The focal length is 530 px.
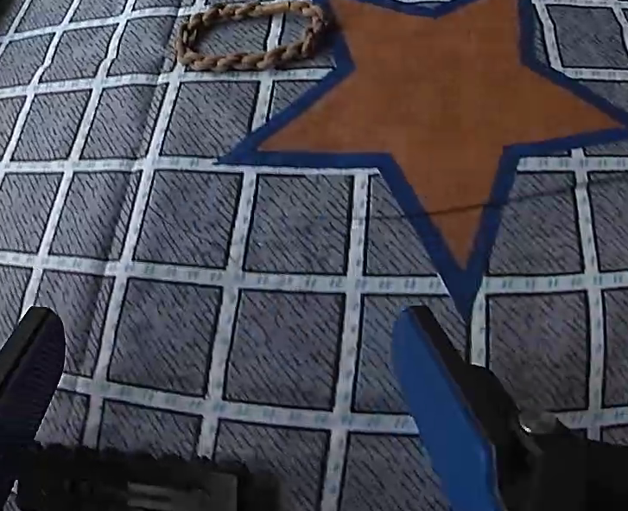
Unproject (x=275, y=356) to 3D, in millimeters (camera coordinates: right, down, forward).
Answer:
(-11, 31, 163)

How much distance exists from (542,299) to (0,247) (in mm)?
204

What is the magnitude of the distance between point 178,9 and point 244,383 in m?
0.175

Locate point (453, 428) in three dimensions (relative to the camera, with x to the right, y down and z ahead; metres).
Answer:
(0.025, 0.030, 0.088)

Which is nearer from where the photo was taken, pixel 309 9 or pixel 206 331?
pixel 206 331

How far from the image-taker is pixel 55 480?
0.152 metres

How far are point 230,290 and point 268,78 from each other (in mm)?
89

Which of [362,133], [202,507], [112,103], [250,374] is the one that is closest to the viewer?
[202,507]

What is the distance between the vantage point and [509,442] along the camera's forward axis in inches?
3.09

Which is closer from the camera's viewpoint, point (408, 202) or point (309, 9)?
point (408, 202)

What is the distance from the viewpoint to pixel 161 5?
0.749 ft

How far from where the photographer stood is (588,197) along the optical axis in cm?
16.8

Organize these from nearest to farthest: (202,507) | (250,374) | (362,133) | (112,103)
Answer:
(202,507), (250,374), (362,133), (112,103)

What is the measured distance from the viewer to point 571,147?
0.174m

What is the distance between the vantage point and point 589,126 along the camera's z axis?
0.579 feet

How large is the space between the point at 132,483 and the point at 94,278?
75 mm

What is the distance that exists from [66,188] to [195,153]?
57 millimetres

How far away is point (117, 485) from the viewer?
15.0 cm

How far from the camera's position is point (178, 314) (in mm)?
171

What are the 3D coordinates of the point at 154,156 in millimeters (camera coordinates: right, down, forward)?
(-61, -38, 195)

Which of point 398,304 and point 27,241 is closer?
point 398,304

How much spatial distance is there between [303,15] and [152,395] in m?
0.166

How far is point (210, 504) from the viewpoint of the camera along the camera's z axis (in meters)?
0.140
